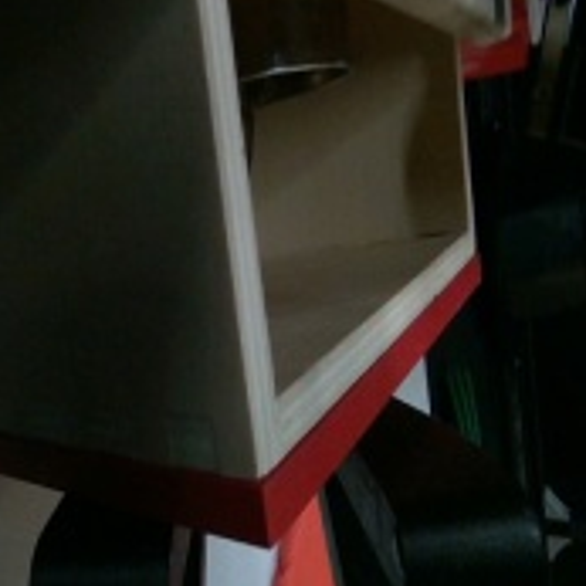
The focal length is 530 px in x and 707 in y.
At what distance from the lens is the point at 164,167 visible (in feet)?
0.208

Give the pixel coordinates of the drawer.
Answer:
(316, 238)

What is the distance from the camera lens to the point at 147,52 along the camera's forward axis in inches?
2.45

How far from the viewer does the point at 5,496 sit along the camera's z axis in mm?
129

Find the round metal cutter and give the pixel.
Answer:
(299, 82)

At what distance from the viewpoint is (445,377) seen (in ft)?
1.308
